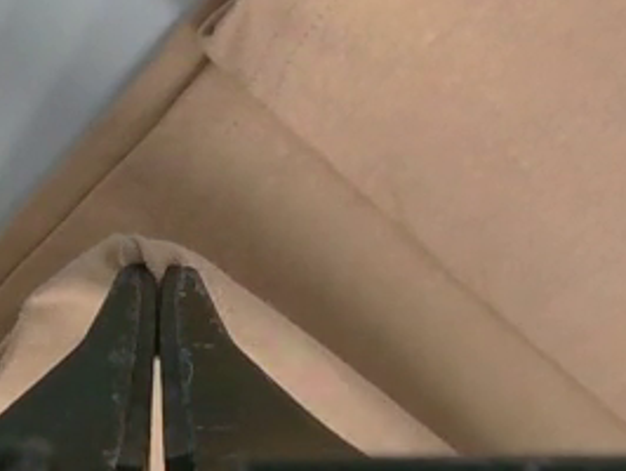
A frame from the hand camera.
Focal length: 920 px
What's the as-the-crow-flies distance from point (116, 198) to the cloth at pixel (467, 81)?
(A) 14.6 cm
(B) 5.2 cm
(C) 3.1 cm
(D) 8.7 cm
D
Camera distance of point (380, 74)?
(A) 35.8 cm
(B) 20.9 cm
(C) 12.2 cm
B
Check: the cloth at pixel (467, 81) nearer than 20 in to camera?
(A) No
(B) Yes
B
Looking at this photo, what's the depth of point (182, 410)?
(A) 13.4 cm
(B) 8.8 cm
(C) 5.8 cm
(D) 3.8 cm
B
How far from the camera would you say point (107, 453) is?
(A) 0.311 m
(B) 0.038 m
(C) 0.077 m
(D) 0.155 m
C
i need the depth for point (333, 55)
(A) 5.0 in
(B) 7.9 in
B
